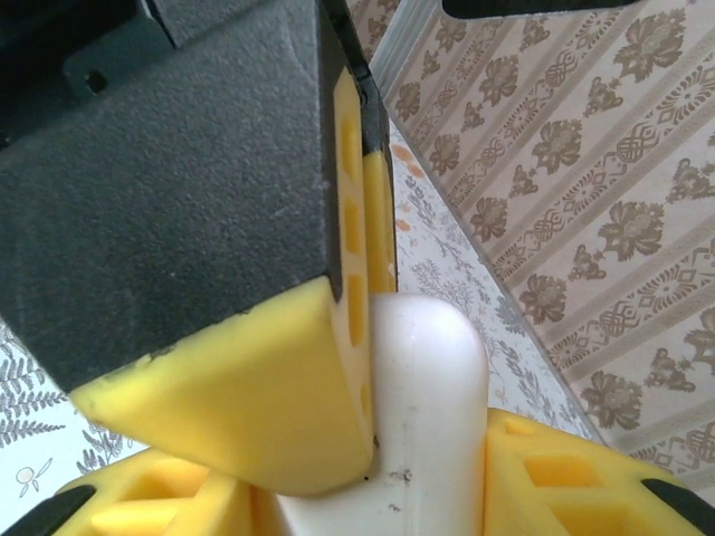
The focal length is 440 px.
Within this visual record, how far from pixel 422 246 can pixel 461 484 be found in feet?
1.619

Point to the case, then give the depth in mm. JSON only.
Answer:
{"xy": [430, 381], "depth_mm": 71}

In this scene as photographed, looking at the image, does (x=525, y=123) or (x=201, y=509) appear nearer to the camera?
(x=201, y=509)

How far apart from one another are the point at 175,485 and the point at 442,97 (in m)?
0.733

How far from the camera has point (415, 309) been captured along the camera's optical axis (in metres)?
0.074

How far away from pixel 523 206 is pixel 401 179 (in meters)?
0.174

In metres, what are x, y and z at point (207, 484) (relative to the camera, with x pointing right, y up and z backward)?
(-0.024, -0.034, -0.069)

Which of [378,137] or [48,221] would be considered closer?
[48,221]

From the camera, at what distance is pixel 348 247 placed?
0.200ft

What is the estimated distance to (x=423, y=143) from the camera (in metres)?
0.748

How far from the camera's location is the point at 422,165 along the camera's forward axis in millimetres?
723

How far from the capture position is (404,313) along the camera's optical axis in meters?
0.074

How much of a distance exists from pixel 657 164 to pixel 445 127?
32.9cm

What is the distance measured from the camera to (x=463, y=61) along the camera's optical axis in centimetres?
67.2

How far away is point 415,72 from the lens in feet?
2.503

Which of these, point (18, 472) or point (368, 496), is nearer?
point (368, 496)

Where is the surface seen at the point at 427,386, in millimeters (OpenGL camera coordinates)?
(11, -19, -71)

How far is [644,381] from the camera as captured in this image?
1.547ft
